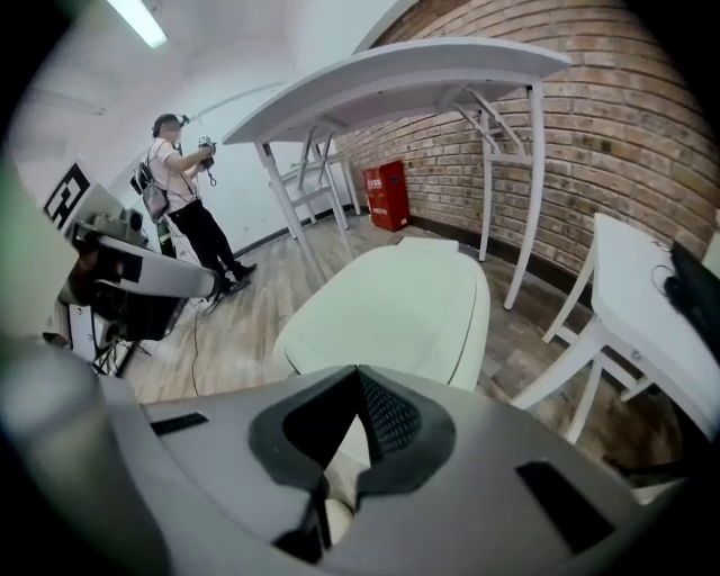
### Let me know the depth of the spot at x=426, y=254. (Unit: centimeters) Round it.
24 centimeters.

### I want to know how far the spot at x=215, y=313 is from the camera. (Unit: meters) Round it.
1.13 meters.

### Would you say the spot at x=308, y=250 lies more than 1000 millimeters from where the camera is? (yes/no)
No.

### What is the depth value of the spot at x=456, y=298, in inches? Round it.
7 inches.

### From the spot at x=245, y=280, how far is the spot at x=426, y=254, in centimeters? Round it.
168 centimeters.

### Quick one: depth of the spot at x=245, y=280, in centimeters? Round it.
142 centimeters.

